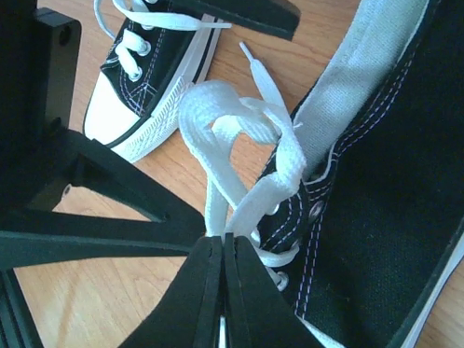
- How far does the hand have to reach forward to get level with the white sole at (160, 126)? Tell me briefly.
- 14 centimetres or so.
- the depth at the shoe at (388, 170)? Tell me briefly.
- About 13 centimetres.
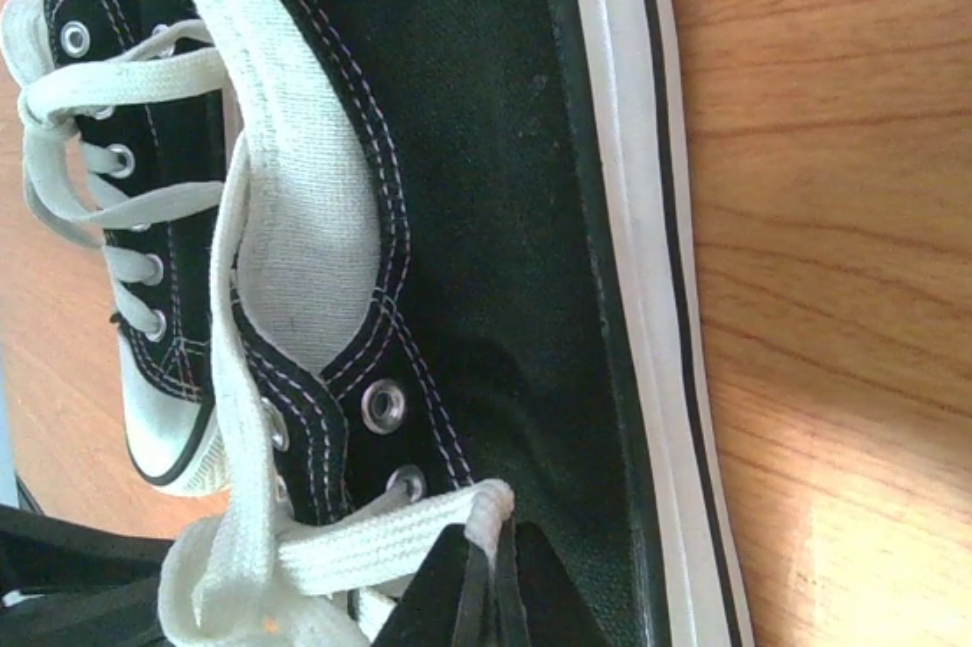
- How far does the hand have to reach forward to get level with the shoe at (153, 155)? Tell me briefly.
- 13 centimetres or so.
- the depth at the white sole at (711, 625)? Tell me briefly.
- About 11 centimetres.
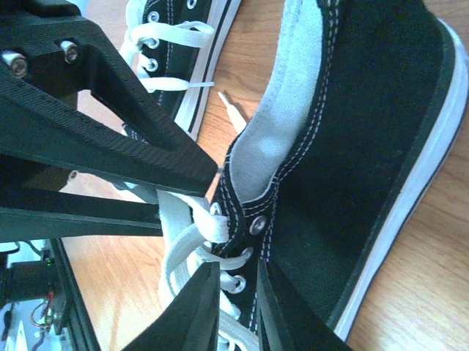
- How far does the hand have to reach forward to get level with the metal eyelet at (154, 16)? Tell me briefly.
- 18 centimetres or so.
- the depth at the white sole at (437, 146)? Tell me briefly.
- About 10 centimetres.
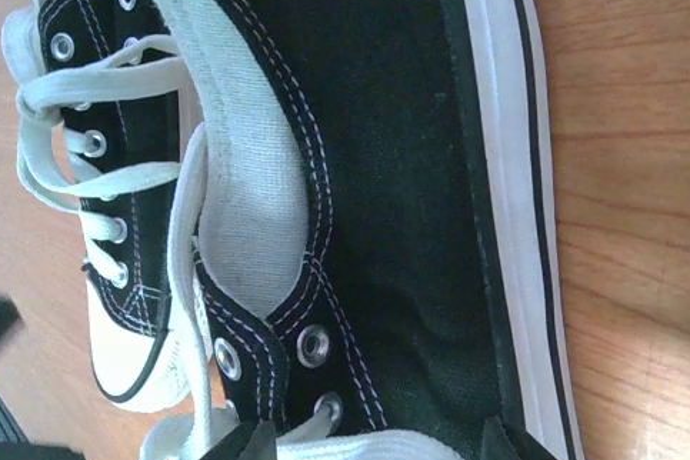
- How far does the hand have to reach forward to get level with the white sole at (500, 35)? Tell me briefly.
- 4 centimetres or so.
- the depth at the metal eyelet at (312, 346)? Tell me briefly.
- About 12 centimetres.
